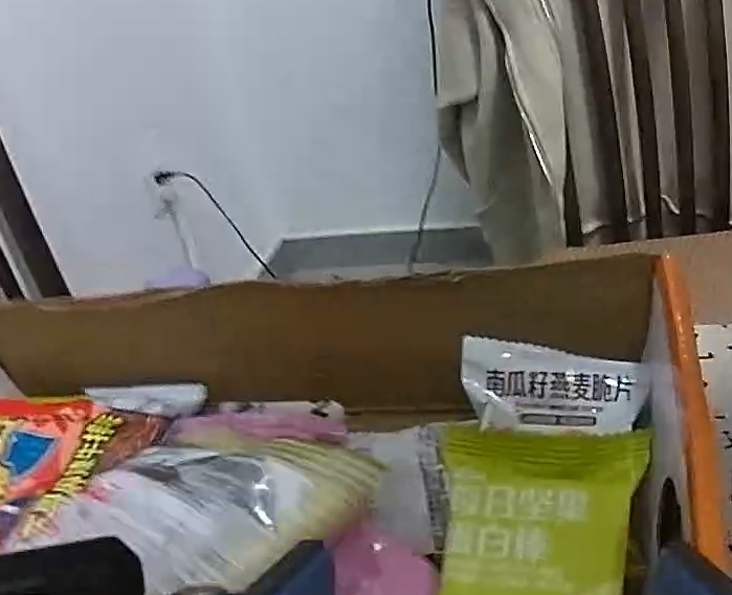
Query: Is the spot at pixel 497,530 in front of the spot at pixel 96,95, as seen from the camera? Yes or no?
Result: yes
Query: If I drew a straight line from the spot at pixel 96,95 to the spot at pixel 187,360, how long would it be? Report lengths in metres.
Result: ~1.088 metres
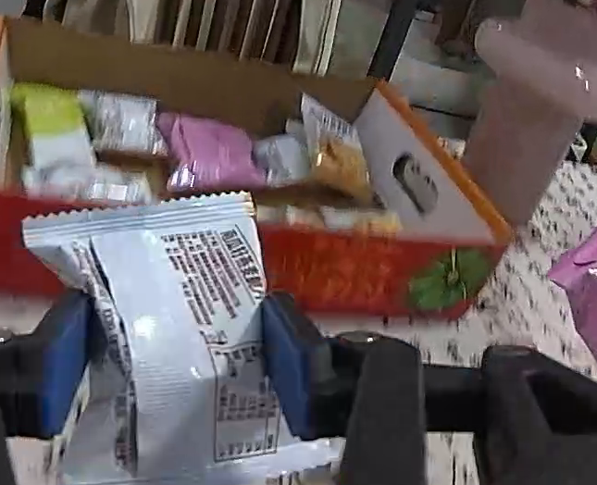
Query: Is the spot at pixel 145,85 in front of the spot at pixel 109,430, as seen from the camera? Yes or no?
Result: no
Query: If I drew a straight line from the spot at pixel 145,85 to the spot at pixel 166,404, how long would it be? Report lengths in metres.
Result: ~0.428 metres
